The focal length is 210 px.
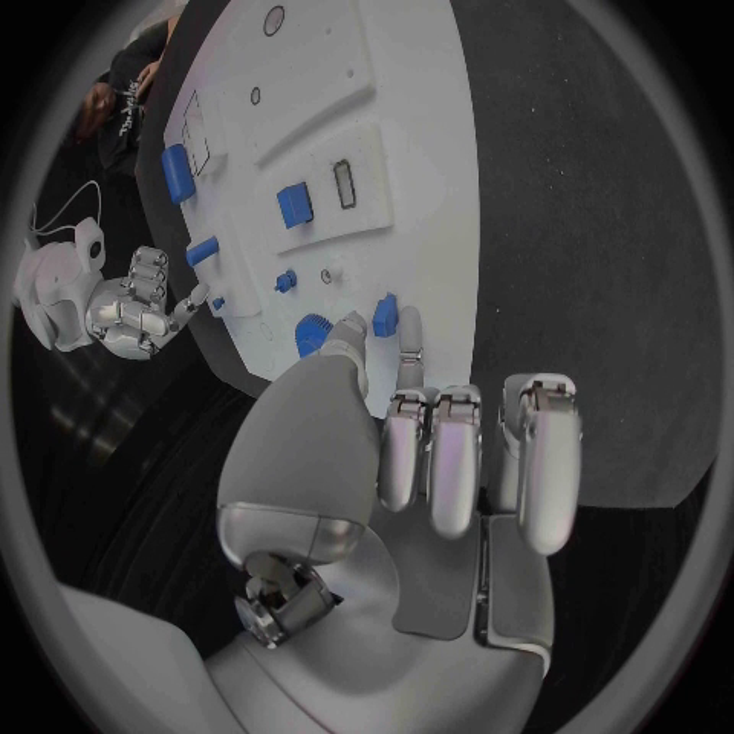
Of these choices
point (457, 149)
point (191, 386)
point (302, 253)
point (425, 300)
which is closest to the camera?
point (457, 149)

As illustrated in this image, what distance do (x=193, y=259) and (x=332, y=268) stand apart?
0.546ft

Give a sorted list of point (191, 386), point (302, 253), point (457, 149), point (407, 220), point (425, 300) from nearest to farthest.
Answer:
point (457, 149) < point (407, 220) < point (425, 300) < point (302, 253) < point (191, 386)

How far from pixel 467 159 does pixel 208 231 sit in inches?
10.53

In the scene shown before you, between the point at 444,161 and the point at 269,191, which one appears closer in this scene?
the point at 444,161

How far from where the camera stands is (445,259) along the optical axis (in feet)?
0.376

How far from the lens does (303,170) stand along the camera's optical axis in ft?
0.366

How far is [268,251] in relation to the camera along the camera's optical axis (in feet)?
0.574

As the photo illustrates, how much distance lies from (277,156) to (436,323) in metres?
0.161

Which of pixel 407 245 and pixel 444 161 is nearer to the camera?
pixel 444 161

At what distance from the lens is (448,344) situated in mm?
145

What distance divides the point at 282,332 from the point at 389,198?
183 millimetres

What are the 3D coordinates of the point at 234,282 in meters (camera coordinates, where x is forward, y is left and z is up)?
(0.209, 0.160, 0.083)

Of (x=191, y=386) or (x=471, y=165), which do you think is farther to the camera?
(x=191, y=386)

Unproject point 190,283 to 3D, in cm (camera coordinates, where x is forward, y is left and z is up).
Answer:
(32.4, 37.4, 14.3)

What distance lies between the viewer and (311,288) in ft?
0.587

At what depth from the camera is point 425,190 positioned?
9.8cm

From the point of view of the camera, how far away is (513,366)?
12.9 cm

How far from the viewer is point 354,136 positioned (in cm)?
8.9

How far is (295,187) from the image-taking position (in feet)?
0.365

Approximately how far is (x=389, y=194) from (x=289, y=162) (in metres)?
0.086

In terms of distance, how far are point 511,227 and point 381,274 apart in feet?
0.291

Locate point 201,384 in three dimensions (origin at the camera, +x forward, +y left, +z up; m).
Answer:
(1.005, 1.011, -0.079)
